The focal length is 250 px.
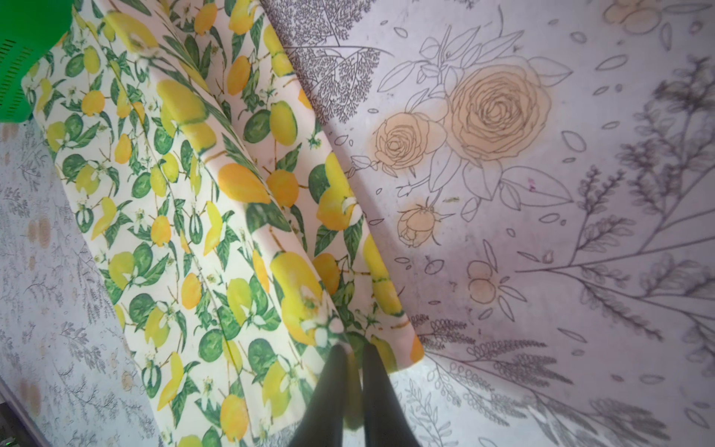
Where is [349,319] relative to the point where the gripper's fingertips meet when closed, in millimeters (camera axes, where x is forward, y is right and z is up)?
(29, -1, 3)

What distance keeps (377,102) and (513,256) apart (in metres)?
0.094

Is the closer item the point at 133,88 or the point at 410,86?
the point at 410,86

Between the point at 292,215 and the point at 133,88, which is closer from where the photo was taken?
the point at 292,215

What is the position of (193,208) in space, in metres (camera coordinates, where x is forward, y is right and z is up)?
(0.165, -0.105, 0.006)

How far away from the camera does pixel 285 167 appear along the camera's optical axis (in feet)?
0.468

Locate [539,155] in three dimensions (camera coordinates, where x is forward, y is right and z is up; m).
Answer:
(0.102, 0.076, 0.024)

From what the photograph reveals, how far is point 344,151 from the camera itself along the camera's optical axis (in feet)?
0.455

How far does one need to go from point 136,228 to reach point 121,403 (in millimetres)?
171

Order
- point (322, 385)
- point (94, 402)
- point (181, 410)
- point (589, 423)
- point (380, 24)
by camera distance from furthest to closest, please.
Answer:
point (94, 402), point (181, 410), point (380, 24), point (589, 423), point (322, 385)

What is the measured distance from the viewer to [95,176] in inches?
8.18

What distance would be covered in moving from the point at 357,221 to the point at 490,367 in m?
0.084

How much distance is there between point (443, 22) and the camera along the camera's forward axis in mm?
118

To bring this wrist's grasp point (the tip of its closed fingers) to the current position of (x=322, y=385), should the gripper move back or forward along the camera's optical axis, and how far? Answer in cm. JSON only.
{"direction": "back", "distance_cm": 2.1}

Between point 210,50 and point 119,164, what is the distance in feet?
0.375

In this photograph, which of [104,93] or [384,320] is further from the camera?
[104,93]

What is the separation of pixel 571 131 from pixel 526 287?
60 mm

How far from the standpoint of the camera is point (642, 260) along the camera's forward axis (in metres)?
0.089

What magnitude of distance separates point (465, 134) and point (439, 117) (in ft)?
0.046

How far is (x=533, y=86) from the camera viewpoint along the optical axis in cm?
10.3

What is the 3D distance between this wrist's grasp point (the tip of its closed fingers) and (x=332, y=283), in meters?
0.040

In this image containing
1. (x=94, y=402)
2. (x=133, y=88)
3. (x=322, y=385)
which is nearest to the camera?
(x=322, y=385)

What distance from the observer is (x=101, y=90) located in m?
0.206

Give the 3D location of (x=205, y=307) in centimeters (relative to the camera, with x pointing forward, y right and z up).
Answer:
(16.2, -9.6, -5.4)

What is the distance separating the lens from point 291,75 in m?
0.142

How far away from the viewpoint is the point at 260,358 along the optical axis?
143 millimetres

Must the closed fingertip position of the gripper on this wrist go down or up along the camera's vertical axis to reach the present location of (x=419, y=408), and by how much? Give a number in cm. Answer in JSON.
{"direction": "down", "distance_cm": 3.5}
